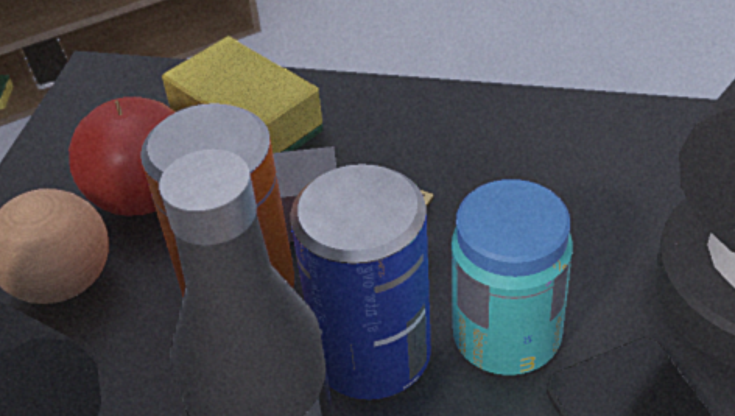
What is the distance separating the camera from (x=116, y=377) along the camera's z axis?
572 mm

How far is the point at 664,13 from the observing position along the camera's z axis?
2145mm

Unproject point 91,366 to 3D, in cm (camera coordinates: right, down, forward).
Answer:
(-11.0, 6.3, 41.3)

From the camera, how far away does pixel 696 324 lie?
1.768 feet

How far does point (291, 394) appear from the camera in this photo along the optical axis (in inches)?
15.57

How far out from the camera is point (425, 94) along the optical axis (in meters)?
0.728

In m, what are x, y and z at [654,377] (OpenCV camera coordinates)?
(0.158, 0.094, 0.533)

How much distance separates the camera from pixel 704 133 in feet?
1.526

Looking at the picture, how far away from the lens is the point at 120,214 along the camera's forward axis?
0.640 m

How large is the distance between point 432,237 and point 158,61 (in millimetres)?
283

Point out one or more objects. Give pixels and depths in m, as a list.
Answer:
- jar [509,276]: 0.489 m
- bottle [249,360]: 0.380 m
- can [366,278]: 0.470 m
- ball [45,246]: 0.568 m

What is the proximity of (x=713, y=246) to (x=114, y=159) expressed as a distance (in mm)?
359

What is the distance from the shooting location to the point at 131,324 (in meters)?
0.597
